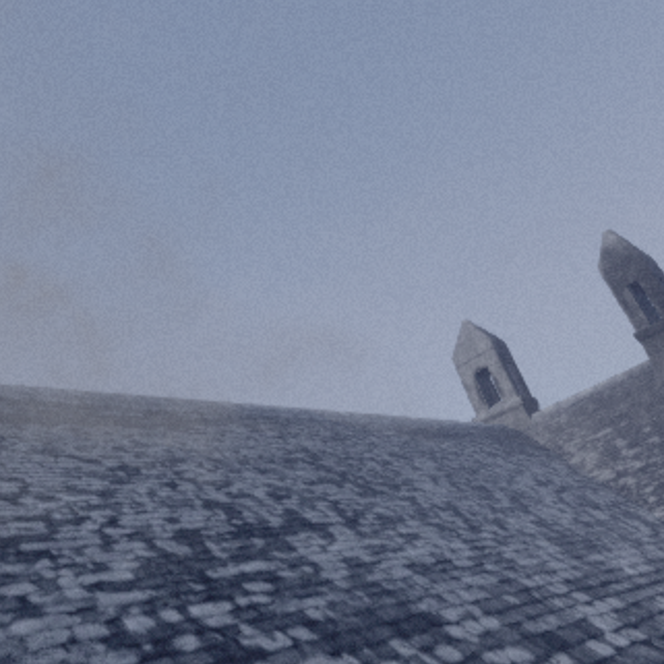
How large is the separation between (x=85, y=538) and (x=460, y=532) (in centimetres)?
607

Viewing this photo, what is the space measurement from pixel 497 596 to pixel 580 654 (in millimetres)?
1077

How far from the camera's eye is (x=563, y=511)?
14522 mm

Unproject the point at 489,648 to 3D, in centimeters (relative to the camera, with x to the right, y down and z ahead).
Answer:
(154, 323, 769)

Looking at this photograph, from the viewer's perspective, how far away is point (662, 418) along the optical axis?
19.2m

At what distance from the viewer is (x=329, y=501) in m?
10.7

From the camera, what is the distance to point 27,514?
7.28 metres

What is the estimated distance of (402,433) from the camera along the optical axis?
17.8m

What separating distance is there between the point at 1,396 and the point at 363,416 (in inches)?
384

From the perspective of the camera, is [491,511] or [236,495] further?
[491,511]

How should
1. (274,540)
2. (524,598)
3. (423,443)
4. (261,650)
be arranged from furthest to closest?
(423,443), (524,598), (274,540), (261,650)

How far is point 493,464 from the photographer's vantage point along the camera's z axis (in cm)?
1697

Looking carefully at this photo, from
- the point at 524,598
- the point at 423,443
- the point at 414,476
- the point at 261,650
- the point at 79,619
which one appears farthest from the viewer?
the point at 423,443

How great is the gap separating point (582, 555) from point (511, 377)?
12700 mm

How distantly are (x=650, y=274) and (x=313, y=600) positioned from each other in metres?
17.2

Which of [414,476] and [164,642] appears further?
[414,476]

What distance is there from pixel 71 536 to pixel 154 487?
2.12 m

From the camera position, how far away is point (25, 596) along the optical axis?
5.77m

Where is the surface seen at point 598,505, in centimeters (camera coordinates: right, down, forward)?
(564, 367, 1610)

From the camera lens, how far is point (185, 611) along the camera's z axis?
251 inches

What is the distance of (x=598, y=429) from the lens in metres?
20.7

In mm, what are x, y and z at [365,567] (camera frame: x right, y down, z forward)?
(313, 2801, 8603)

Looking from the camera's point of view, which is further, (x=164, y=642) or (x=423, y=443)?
(x=423, y=443)
